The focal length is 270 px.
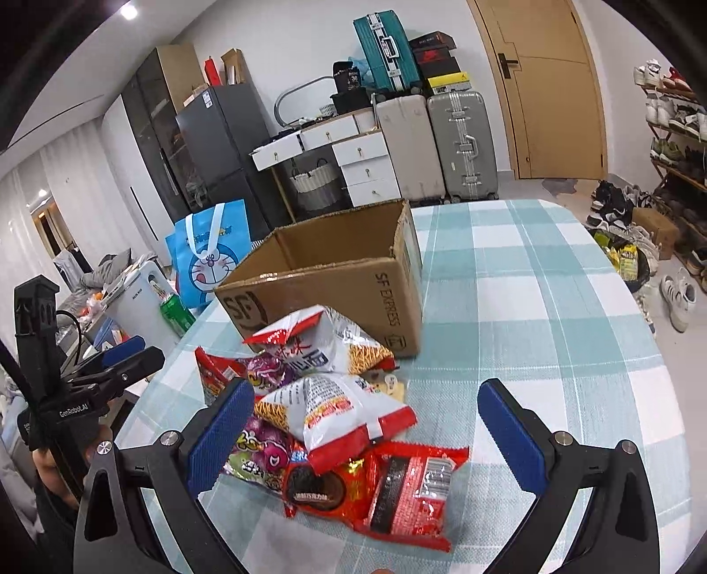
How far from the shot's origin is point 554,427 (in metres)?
0.153

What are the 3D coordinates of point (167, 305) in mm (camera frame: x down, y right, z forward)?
(-3, -503, 552)

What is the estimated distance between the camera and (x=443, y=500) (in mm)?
127

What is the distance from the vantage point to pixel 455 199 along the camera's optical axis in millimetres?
1635

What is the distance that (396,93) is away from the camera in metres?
1.302

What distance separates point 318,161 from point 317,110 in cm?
48.6

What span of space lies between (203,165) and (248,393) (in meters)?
2.520

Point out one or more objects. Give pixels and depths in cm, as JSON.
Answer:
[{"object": "white bag", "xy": [340, 408], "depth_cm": 15.4}, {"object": "red chocolate pack", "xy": [389, 485], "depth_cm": 13.9}]

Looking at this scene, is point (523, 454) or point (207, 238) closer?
point (523, 454)

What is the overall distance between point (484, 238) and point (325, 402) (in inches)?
13.64

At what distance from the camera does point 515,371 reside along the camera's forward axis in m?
0.204

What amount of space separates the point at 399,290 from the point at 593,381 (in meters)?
0.187

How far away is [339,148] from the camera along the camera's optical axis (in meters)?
1.592

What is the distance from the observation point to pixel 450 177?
1.550 meters

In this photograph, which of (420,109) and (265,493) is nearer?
(265,493)

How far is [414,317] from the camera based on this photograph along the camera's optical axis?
22.2 centimetres

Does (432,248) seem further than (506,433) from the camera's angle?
Yes

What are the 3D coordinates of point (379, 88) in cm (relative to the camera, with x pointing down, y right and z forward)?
(-138.4, 8.5, 130.7)
